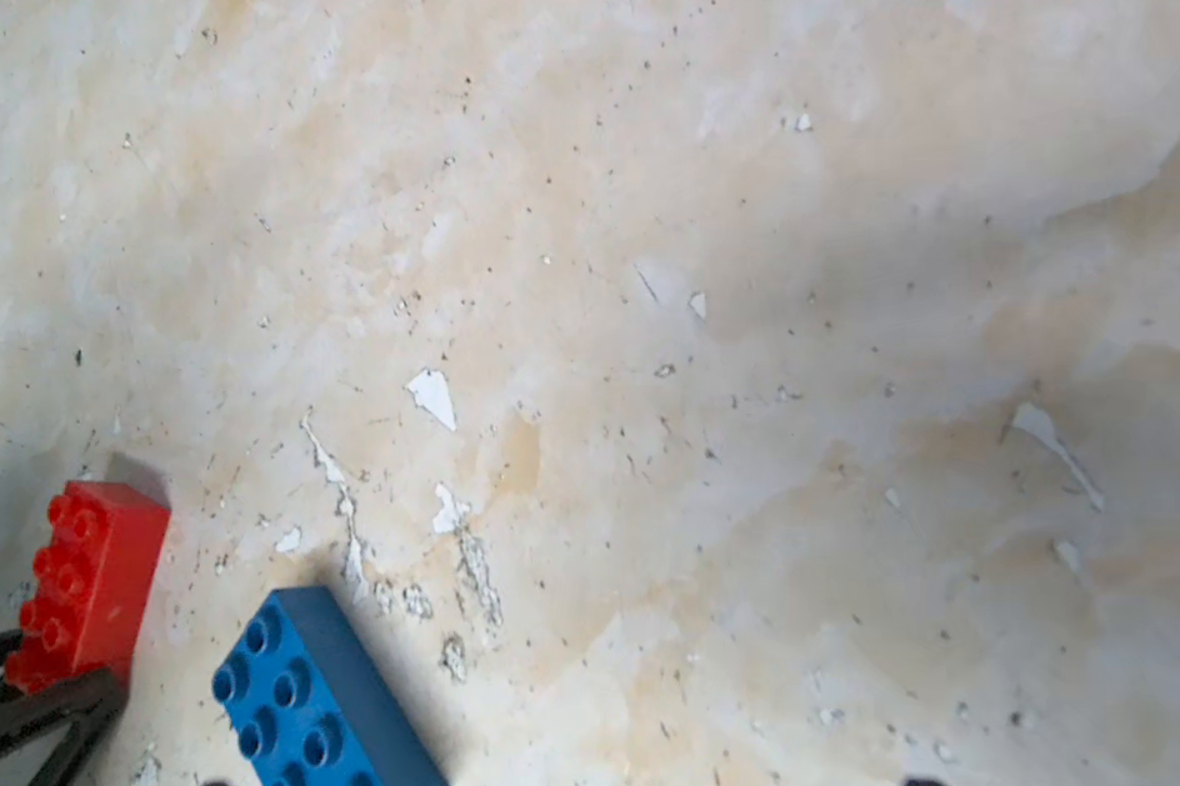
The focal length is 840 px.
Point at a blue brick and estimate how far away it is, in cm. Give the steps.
Pixel: (351, 782)
Endpoints: (259, 777), (392, 696)
Apparent size = sqrt((392 - 259)^2 + (777 - 696)^2) = 156 px
True size ≈ 3.7 cm
Distance = focal length * true size / apparent size = 840 * 3.7 / 156 = 19.9 cm
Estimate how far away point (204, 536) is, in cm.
26.7
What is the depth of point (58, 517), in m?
0.273
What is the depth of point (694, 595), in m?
0.179
